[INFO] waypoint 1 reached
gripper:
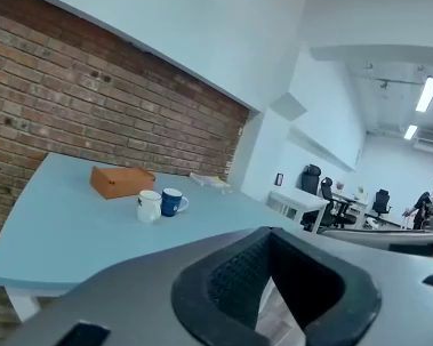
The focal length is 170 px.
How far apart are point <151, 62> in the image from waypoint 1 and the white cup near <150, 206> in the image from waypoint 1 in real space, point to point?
82.1 centimetres
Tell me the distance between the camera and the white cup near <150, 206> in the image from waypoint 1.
55.9 centimetres
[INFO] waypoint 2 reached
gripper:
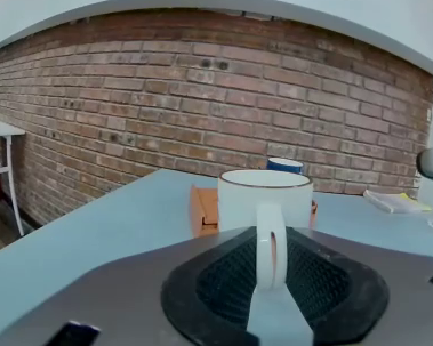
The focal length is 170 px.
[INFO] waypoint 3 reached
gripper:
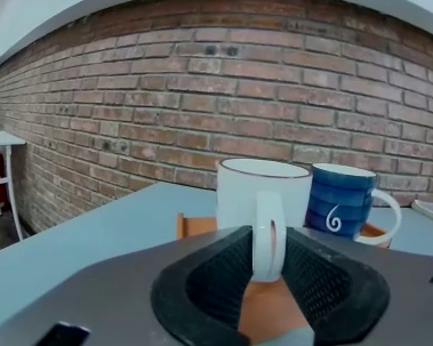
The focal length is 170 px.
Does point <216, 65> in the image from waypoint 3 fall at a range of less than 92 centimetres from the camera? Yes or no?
Yes
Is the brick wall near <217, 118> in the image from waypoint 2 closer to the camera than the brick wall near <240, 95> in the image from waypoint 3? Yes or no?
No
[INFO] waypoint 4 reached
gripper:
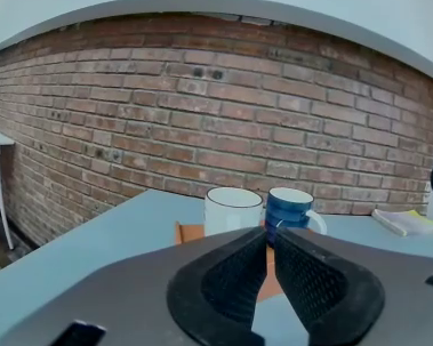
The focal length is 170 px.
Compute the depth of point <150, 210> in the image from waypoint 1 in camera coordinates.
56.3 centimetres
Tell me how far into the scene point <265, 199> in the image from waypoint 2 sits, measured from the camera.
10.6 centimetres
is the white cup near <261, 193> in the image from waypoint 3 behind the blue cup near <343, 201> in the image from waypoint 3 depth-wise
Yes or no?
No
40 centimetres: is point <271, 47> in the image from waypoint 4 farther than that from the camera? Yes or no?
Yes
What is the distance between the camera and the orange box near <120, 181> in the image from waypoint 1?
66.3 centimetres
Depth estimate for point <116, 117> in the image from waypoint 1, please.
91.8 centimetres
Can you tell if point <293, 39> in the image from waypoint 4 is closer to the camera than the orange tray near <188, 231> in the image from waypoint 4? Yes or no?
No
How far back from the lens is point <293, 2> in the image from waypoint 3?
35.7 centimetres
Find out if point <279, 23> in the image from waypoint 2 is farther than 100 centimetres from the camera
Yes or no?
No
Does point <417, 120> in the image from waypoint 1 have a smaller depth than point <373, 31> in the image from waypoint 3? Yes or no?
No
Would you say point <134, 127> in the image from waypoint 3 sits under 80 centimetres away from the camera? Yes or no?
Yes
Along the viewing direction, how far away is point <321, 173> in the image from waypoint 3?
14.7 centimetres
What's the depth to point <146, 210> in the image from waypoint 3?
39.1 centimetres
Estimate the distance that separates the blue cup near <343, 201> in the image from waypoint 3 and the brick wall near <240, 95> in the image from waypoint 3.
42.7 centimetres
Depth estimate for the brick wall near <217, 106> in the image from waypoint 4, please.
56.4 centimetres
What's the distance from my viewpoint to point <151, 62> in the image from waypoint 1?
89.3 centimetres
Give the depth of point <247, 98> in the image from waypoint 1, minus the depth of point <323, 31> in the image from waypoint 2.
73.9 centimetres
